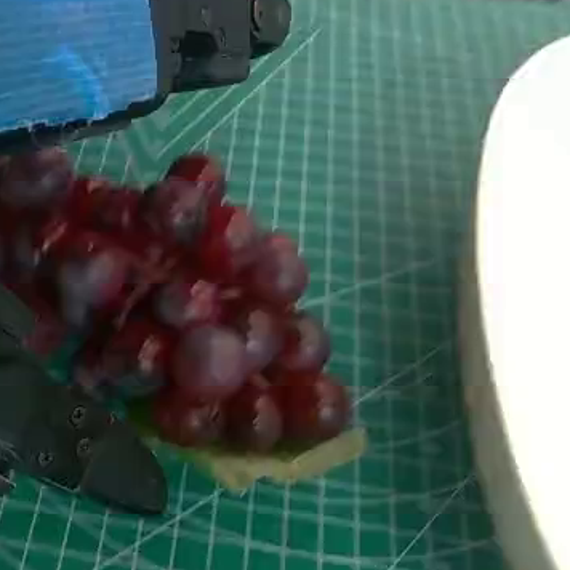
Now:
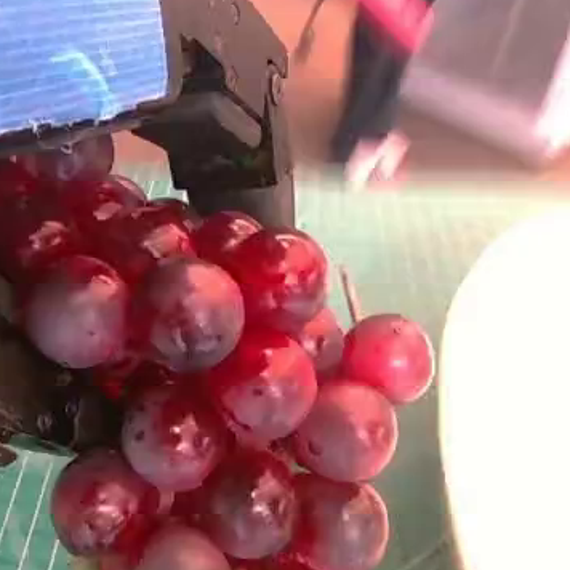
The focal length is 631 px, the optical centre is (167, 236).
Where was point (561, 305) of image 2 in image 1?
out of view
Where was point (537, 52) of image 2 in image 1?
out of view
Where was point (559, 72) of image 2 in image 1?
out of view
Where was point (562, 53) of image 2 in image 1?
out of view
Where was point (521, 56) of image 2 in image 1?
out of view
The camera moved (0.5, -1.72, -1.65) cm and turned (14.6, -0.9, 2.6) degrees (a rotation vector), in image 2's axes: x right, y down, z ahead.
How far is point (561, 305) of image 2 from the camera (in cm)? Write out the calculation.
Same point in image 1: out of view, so can't triangulate
Depth ≈ 23.3 cm
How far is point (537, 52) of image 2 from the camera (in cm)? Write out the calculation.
Same point in image 1: out of view, so can't triangulate
Depth ≈ 155.5 cm
